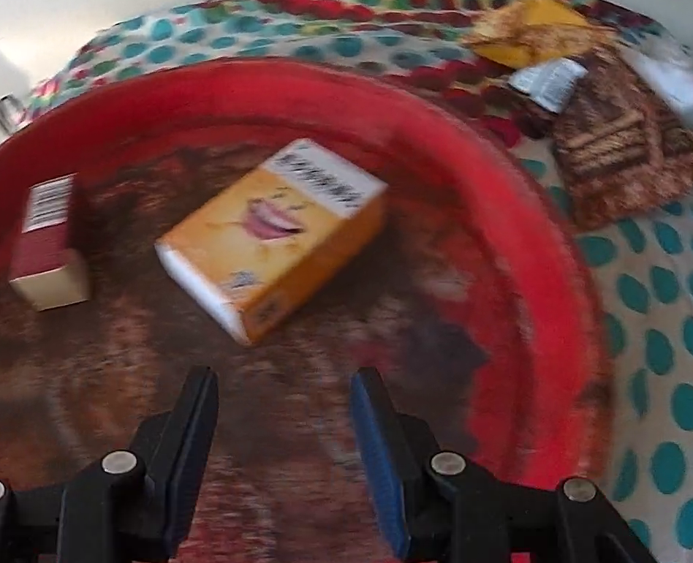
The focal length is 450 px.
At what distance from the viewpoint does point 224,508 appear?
0.472ft

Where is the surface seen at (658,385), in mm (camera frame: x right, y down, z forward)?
(150, 51, 172)

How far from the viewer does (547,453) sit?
0.472 feet

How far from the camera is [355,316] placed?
18.9cm

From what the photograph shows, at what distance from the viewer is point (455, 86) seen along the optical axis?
0.29m

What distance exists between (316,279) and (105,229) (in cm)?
11.8

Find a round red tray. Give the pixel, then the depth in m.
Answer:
(569, 265), 0.161 m

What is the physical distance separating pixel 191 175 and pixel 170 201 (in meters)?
0.02

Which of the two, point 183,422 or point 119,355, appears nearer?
point 183,422

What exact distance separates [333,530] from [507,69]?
0.33 meters

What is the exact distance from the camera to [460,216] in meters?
0.22

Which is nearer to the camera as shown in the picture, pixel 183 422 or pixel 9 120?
pixel 183 422

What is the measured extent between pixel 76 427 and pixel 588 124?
11.95 inches

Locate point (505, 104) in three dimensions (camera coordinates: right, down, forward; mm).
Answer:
(113, -119, 280)

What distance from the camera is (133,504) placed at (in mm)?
63

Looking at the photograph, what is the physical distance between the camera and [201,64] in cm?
23.3

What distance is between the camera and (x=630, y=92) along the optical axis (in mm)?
198

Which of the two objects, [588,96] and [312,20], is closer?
[588,96]
